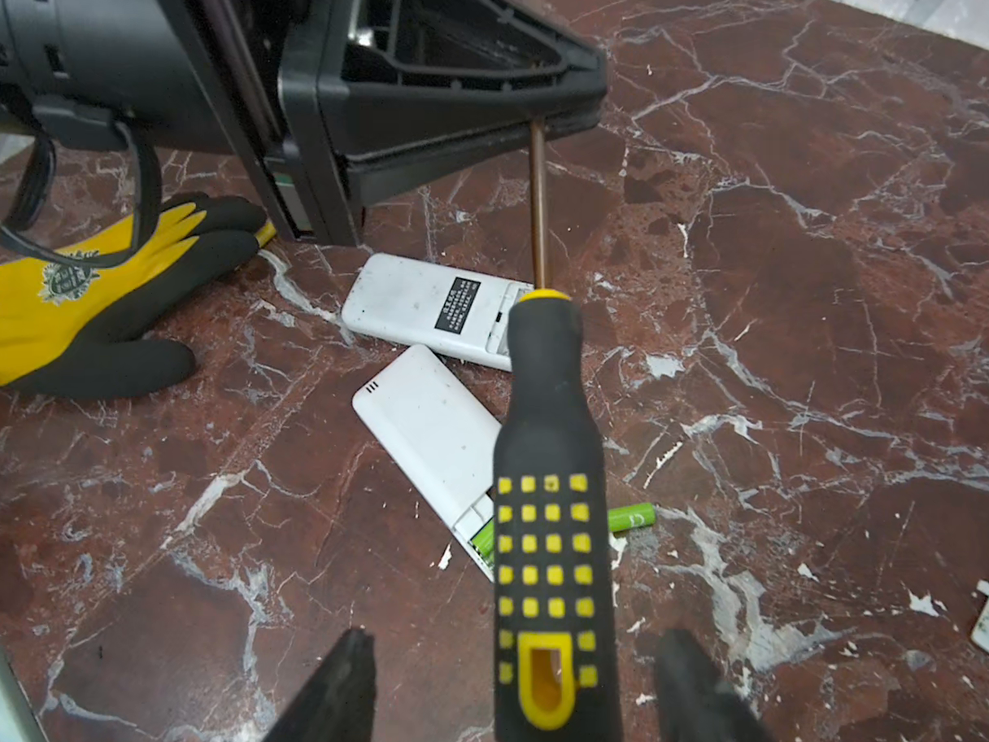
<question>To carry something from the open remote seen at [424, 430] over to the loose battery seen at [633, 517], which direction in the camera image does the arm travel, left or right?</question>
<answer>right</answer>
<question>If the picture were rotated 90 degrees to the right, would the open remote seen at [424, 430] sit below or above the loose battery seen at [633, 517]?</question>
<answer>above</answer>
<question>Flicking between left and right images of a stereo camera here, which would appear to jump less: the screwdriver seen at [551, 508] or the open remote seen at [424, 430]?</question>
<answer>the open remote</answer>
